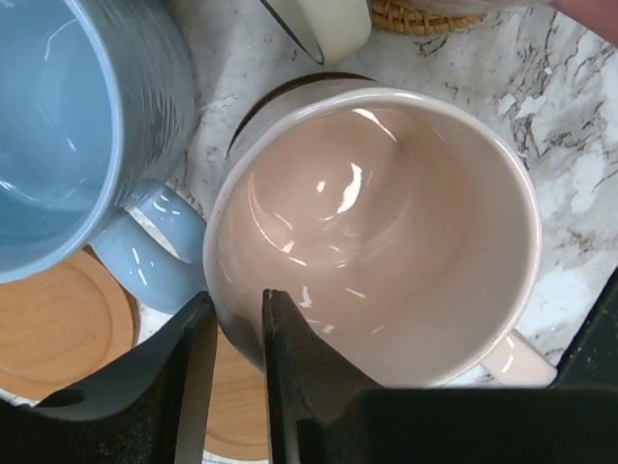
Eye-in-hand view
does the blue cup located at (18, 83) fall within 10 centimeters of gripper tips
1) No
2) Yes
1) No
